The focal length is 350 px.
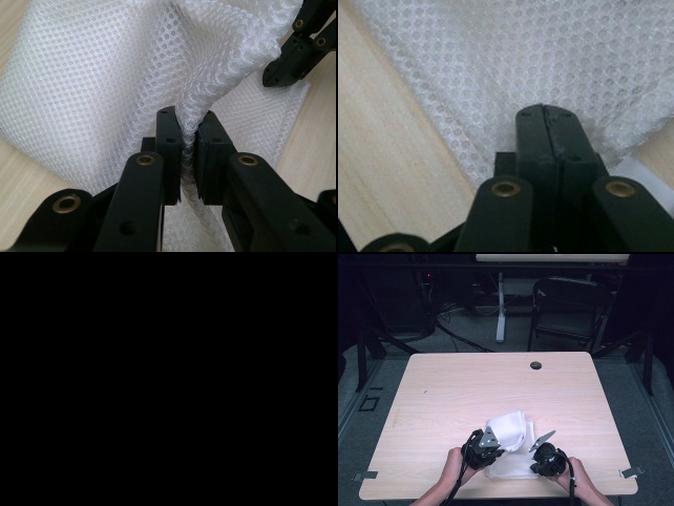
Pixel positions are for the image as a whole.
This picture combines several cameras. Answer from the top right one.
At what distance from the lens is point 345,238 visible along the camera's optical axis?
0.13 m

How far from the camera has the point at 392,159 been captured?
123 mm

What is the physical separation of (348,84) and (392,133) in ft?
0.09

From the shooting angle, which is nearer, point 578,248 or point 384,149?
point 578,248

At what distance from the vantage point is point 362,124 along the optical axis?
127 millimetres

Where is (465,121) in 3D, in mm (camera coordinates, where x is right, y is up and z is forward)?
(-12, 1, 102)

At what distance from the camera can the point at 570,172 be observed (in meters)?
0.07

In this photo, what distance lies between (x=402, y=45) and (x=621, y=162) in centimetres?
7.5

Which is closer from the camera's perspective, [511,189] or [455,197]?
[511,189]

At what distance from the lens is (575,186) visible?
2.77 inches

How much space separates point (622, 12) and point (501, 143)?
59mm

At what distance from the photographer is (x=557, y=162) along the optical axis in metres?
0.07

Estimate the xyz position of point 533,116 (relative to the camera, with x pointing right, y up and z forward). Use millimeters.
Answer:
(7, 3, 89)

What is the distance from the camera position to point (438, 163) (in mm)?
120

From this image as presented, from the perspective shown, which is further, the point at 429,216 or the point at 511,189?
the point at 429,216

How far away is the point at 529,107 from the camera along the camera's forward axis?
0.10 m
